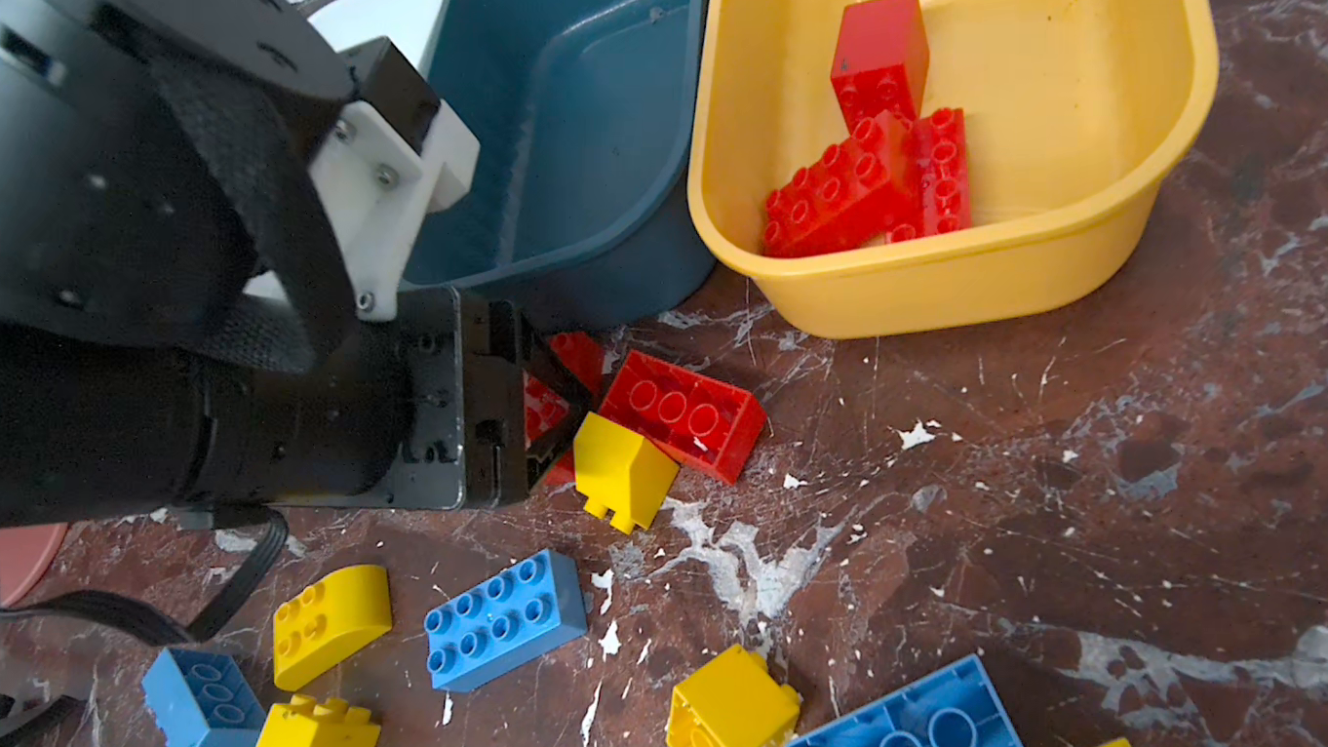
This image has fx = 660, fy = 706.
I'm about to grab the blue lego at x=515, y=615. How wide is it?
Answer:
Approx. 3.4cm
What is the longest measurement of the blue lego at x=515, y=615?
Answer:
Approx. 6.8cm
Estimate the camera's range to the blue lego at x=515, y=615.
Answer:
Approx. 26.4cm
